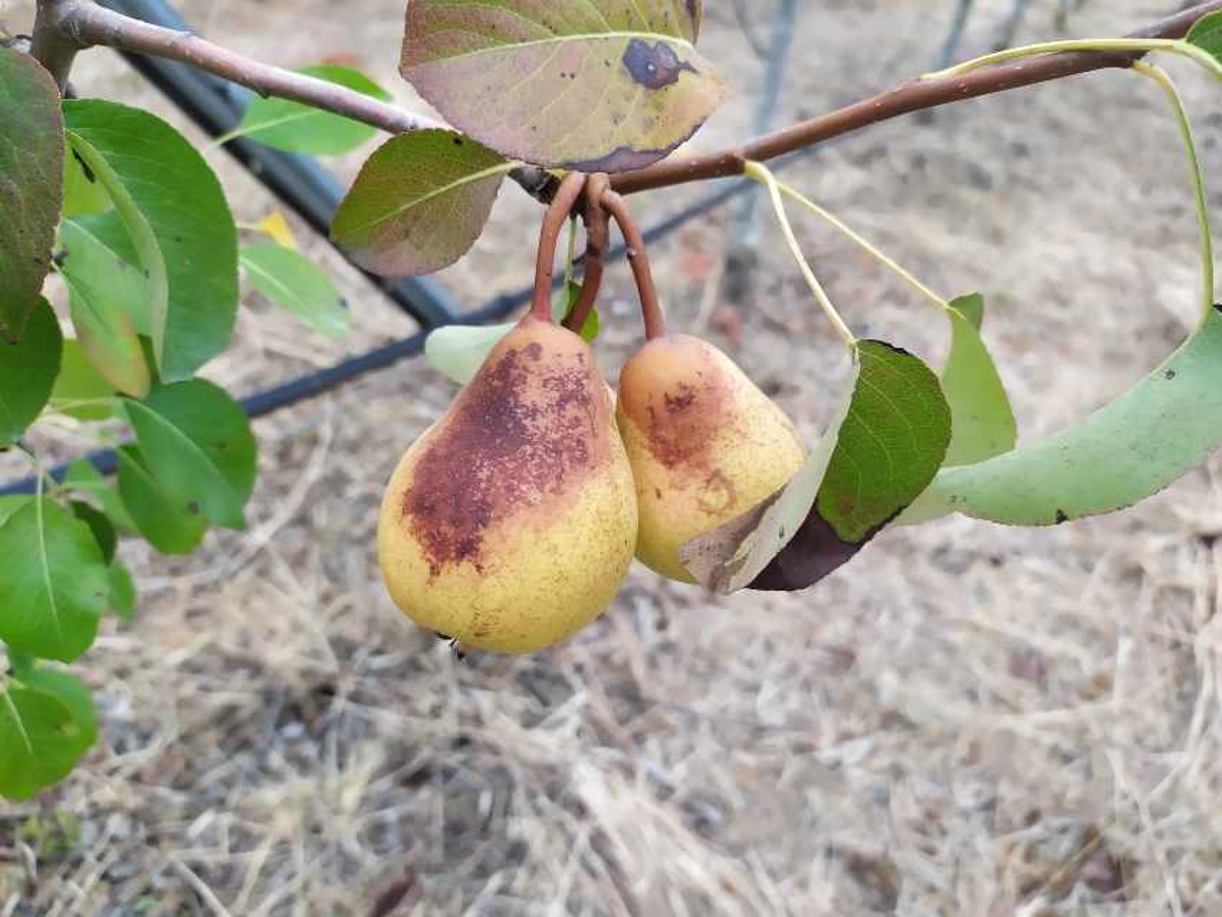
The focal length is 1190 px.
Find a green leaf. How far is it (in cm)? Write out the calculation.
Position in the image: (173, 226)
Edge pixels: (121, 105), (219, 352)
Span in the image = sqrt((219 - 121)^2 + (352 - 105)^2) = 266 px
Physical span ≈ 6.6 cm
Distance from the camera = focal length * physical span / span in the image = 1190 * 6.6 / 266 = 29.5 cm
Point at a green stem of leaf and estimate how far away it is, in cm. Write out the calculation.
Position in the image: (1193, 167)
Edge pixels: (1162, 69), (1208, 314)
Span in the image = sqrt((1208 - 1162)^2 + (314 - 69)^2) = 249 px
Physical span ≈ 4.9 cm
Distance from the camera = focal length * physical span / span in the image = 1190 * 4.9 / 249 = 23.4 cm
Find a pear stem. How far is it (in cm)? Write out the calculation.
Position in the image: (551, 242)
Edge pixels: (535, 318), (570, 173)
Span in the image = sqrt((570 - 535)^2 + (318 - 173)^2) = 149 px
Physical span ≈ 3.4 cm
Distance from the camera = focal length * physical span / span in the image = 1190 * 3.4 / 149 = 27.2 cm
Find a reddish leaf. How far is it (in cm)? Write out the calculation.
Position in the image: (419, 203)
Edge pixels: (348, 252), (495, 153)
Span in the image = sqrt((495 - 348)^2 + (252 - 153)^2) = 177 px
Physical span ≈ 4.0 cm
Distance from the camera = focal length * physical span / span in the image = 1190 * 4.0 / 177 = 26.9 cm
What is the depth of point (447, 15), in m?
0.217
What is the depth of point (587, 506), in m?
0.253
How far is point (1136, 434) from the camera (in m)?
0.246
